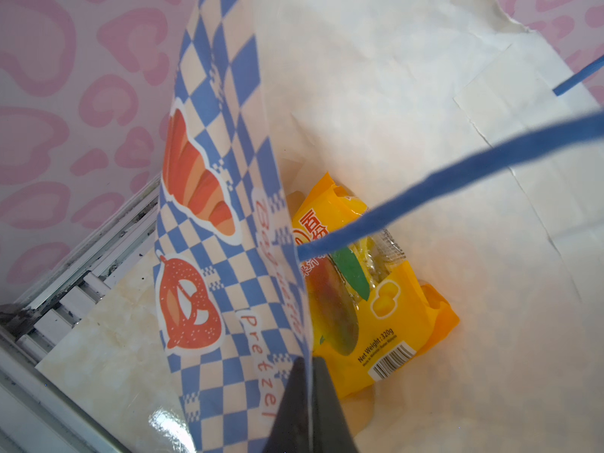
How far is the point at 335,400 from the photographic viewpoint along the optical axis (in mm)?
72

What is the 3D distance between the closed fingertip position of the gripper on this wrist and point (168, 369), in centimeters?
25.2

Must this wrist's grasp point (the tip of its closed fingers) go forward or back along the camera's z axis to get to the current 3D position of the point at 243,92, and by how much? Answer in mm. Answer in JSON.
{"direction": "back", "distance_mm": 29}

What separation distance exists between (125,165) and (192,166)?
0.282 metres

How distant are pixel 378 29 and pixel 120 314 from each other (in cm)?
34.3

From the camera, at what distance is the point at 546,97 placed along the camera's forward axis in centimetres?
13.7

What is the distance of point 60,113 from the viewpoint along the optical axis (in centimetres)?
23.4

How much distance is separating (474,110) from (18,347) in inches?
18.27

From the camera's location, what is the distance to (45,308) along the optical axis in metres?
0.304

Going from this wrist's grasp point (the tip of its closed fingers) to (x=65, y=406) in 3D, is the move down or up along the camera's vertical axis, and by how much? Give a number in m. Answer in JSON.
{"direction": "down", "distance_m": 0.116}

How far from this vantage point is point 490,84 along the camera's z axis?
14.3 centimetres

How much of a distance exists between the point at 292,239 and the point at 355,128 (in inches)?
5.61

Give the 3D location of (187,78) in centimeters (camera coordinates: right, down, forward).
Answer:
(-4.1, -5.0, 9.2)

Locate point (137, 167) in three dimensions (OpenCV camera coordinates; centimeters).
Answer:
(-22.0, -7.4, 34.8)

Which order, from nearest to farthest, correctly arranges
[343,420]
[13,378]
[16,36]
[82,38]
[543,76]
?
[343,420]
[543,76]
[16,36]
[82,38]
[13,378]

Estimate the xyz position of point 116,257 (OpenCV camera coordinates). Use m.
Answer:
(-0.235, 0.037, 0.330)

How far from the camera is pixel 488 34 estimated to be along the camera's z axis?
13.3 cm

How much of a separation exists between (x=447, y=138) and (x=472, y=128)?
0.014m

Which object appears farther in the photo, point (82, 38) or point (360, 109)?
point (82, 38)

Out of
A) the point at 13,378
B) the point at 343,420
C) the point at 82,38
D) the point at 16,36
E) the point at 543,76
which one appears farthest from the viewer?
the point at 13,378

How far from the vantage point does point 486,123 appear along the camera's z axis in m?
0.148

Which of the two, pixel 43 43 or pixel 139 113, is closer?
pixel 43 43

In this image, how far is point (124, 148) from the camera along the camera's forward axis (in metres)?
0.312

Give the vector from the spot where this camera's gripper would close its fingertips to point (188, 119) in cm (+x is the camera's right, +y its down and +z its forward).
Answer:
(-4.8, -9.1, 1.1)

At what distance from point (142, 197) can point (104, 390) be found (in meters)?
0.229

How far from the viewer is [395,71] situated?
0.147m

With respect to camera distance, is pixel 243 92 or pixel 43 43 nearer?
pixel 243 92
